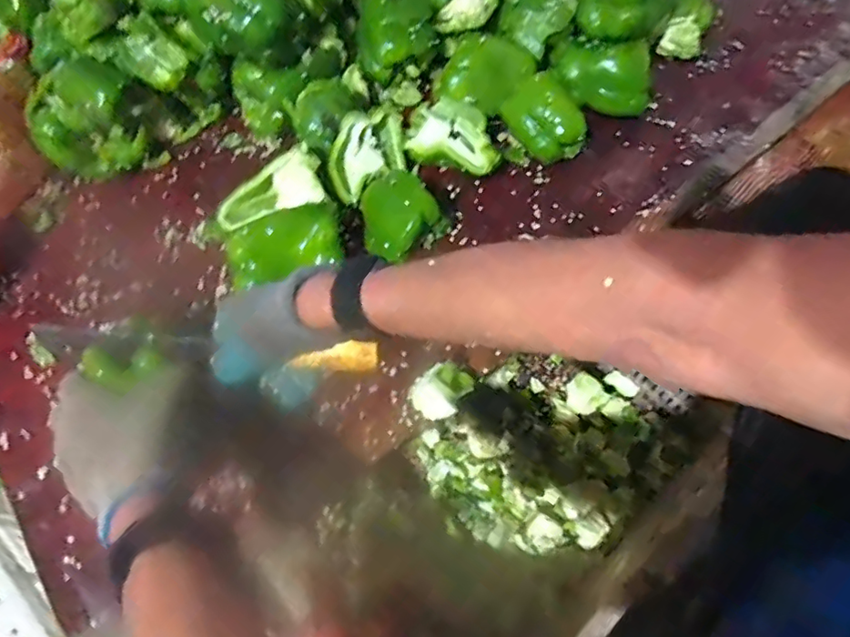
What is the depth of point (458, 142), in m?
0.576
